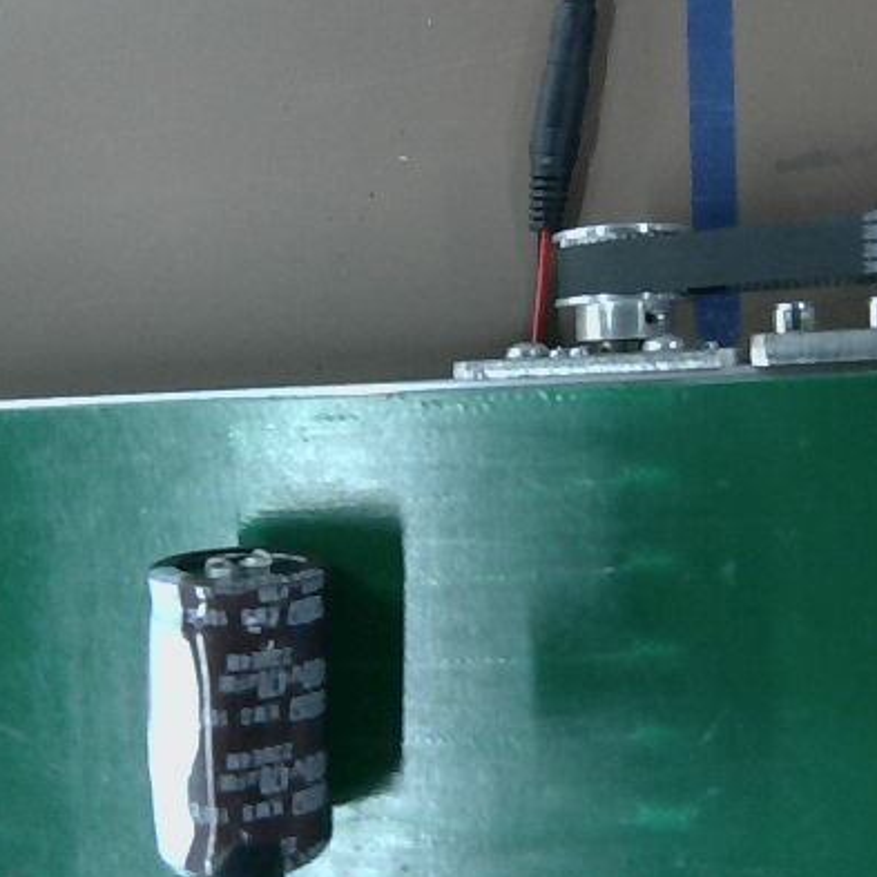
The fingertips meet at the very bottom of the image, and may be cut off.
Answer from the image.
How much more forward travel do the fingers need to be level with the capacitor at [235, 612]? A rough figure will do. About 0.02 metres, forward only.
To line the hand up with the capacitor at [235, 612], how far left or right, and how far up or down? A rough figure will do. Jog 0.06 metres left and 0.03 metres up.
